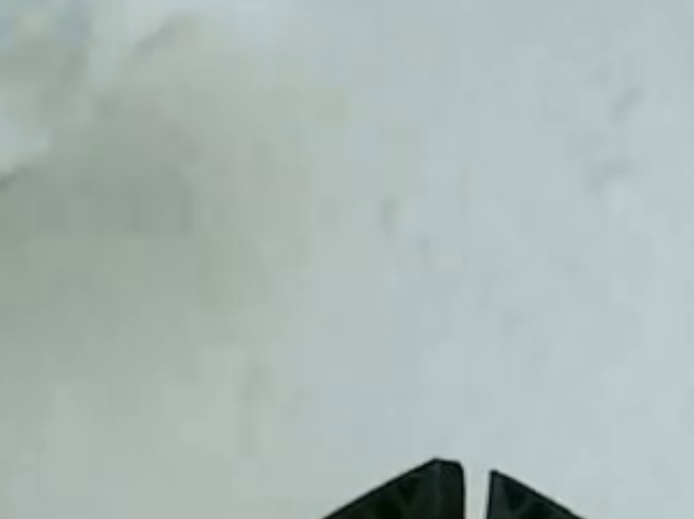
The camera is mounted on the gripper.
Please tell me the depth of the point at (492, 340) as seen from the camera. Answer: The estimated depth of the point at (492, 340) from the camera is 22.2 centimetres.
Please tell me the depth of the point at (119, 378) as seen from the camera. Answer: The estimated depth of the point at (119, 378) from the camera is 21.2 centimetres.
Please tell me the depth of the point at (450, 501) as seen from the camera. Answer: The estimated depth of the point at (450, 501) from the camera is 12.7 centimetres.
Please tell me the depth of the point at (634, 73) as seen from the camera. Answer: The estimated depth of the point at (634, 73) from the camera is 23.8 centimetres.
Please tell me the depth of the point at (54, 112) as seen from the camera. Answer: The estimated depth of the point at (54, 112) from the camera is 22.1 centimetres.
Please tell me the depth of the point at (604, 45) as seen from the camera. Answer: The estimated depth of the point at (604, 45) from the camera is 23.8 centimetres.
